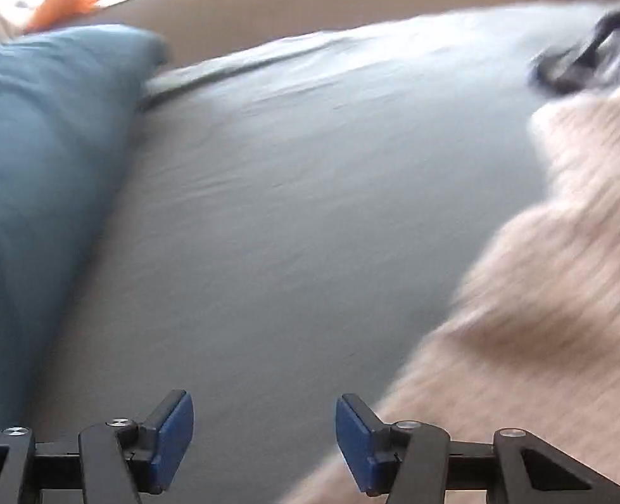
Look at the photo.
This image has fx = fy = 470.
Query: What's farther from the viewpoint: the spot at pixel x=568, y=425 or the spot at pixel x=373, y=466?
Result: The spot at pixel x=568, y=425
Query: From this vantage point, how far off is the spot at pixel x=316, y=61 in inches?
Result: ~26.4 in
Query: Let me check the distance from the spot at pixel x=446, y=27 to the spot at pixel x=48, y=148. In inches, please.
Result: ~27.3 in
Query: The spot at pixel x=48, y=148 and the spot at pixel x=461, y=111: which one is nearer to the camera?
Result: The spot at pixel x=48, y=148
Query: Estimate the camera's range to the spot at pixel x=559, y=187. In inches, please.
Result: ~12.6 in
